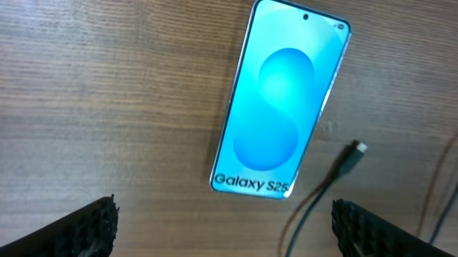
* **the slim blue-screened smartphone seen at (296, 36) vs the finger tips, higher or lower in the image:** higher
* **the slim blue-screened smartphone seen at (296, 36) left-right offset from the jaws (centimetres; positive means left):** -4.6
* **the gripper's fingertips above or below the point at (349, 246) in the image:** above
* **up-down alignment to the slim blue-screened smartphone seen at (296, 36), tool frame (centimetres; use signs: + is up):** 6.0
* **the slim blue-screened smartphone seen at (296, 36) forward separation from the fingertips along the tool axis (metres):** 0.095
